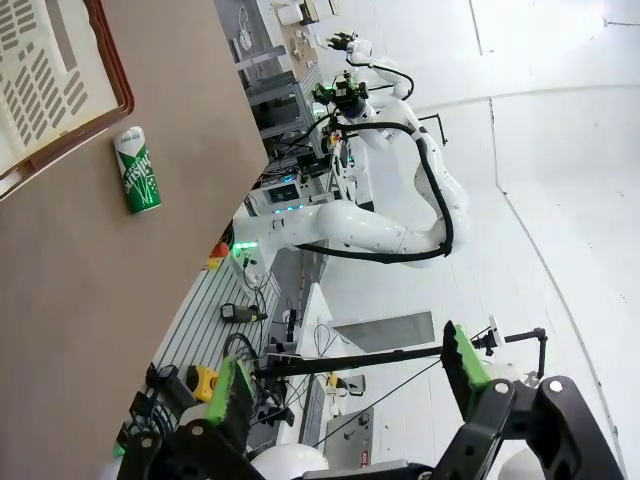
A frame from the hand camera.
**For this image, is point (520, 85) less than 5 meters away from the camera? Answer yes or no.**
Yes

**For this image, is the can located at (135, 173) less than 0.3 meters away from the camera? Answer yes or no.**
No

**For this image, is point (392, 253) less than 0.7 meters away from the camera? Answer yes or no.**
No

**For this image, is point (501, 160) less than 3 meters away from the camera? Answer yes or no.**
No

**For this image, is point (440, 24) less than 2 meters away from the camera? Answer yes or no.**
No

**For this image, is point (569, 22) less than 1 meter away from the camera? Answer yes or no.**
No

